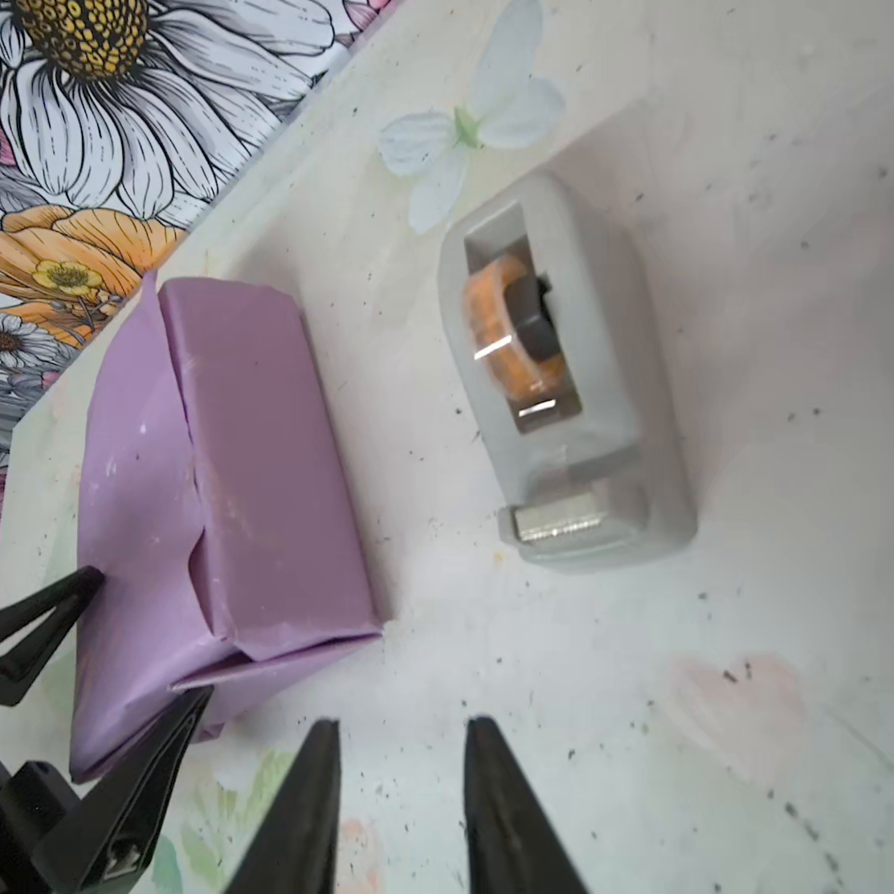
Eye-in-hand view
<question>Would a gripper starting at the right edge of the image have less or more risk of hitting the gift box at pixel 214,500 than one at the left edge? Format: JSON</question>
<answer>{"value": "less"}</answer>
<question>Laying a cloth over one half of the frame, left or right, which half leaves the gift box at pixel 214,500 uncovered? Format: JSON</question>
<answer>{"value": "right"}</answer>
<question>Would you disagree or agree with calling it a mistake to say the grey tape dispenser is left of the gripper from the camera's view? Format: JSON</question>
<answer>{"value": "agree"}</answer>
